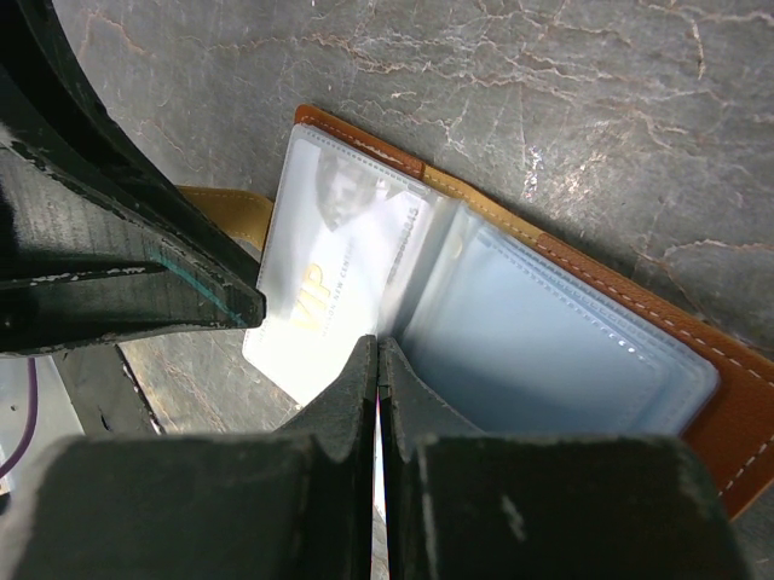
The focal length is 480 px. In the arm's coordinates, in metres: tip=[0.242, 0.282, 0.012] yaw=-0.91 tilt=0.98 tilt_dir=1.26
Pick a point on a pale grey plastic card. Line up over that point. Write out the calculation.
Pale grey plastic card: pixel (525, 349)
Where the gripper would land: (391, 343)
Offset right in the image ~ 0.050 m
Offset up in the image ~ 0.007 m
Image right, in the arm's axes = (cos(yaw), sin(yaw)) = (cos(-0.91), sin(-0.91)) = (0.614, -0.790)
Image up, in the arm's axes = (-sin(yaw), cos(yaw)) = (0.790, 0.614)
Move = offset right * image right + offset up * image up = 0.050 * (0.614, -0.790) + 0.007 * (0.790, 0.614) = (0.036, -0.035) m
Goal = tip + move = (0.242, 0.282) + (0.036, -0.035) = (0.278, 0.247) m
Distance to move = sqrt(0.036**2 + (-0.035)**2) = 0.050 m
Already lined up (within 0.02 m)? 0.050 >= 0.02, so no
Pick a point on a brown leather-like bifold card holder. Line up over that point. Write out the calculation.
Brown leather-like bifold card holder: pixel (729, 434)
Where the gripper would land: (391, 343)
Offset right in the image ~ 0.091 m
Offset up in the image ~ -0.005 m
Image right, in the arm's axes = (cos(yaw), sin(yaw)) = (cos(-0.91), sin(-0.91)) = (0.614, -0.790)
Image up, in the arm's axes = (-sin(yaw), cos(yaw)) = (0.790, 0.614)
Move = offset right * image right + offset up * image up = 0.091 * (0.614, -0.790) + (-0.005) * (0.790, 0.614) = (0.052, -0.075) m
Goal = tip + move = (0.242, 0.282) + (0.052, -0.075) = (0.294, 0.207) m
Distance to move = sqrt(0.052**2 + (-0.075)**2) = 0.091 m
Already lined up (within 0.02 m)? 0.091 >= 0.02, so no
